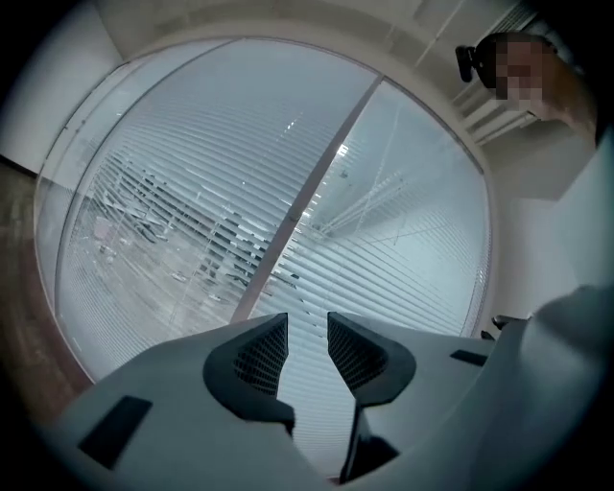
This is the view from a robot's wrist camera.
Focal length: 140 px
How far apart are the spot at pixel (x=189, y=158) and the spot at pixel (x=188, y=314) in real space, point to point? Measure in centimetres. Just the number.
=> 40.4
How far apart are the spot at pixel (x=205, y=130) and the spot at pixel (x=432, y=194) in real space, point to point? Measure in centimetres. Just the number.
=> 78.5
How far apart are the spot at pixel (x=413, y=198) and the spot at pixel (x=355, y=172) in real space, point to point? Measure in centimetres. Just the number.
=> 22.2
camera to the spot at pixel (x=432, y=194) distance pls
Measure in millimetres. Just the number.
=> 426
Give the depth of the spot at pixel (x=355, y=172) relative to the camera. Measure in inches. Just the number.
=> 14.7
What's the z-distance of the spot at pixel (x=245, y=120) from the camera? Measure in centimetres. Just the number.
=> 32.6
